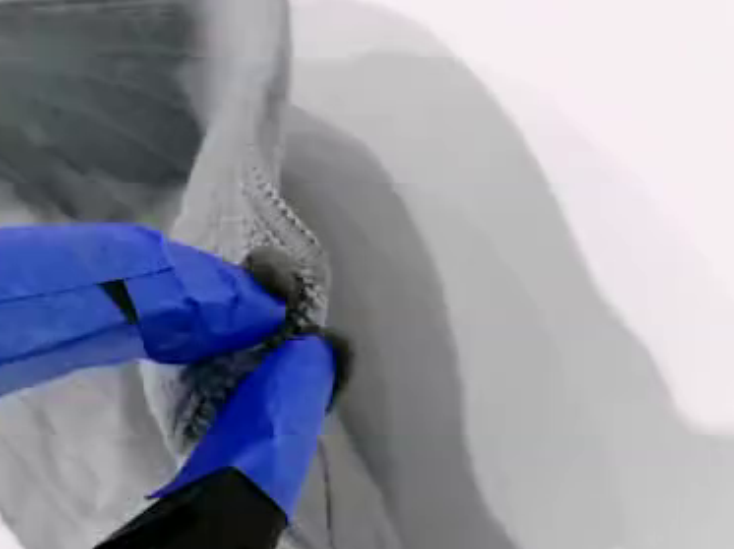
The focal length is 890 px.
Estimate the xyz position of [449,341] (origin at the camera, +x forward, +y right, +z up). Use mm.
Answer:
(252, 23, -19)

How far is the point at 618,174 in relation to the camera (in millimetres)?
220

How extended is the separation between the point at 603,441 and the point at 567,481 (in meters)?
0.015

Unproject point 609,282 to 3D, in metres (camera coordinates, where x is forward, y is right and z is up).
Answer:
(0.228, 0.062, -0.002)

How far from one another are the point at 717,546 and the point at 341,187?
0.139m

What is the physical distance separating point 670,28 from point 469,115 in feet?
0.184

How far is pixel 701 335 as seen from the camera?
0.217 metres

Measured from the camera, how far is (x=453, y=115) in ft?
0.794

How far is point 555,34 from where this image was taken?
224 millimetres

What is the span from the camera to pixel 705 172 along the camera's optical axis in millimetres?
209

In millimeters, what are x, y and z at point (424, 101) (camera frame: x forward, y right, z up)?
(246, 16, 48)

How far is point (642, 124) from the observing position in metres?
0.215

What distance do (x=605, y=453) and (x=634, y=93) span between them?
0.093 meters

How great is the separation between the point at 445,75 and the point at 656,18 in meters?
0.058

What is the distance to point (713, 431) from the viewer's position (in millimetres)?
217

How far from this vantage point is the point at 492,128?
0.236m

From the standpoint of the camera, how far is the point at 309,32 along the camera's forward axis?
10.38 inches
